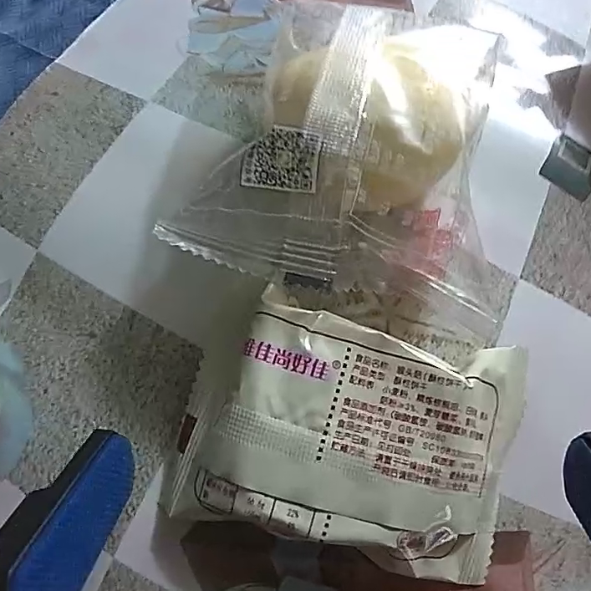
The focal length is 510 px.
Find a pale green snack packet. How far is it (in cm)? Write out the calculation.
Location: (321, 429)
Endpoints: (321, 542), (374, 329)
Span in pixels = sqrt((374 - 321)^2 + (542 - 329)^2) = 219 px
True span ≈ 4.9 cm
Distance = focal length * true span / span in pixels = 510 * 4.9 / 219 = 11.4 cm
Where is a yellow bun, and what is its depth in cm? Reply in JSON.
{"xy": [414, 112], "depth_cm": 11.0}
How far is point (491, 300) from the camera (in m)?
0.143
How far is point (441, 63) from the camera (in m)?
0.121
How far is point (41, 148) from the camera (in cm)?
14.3
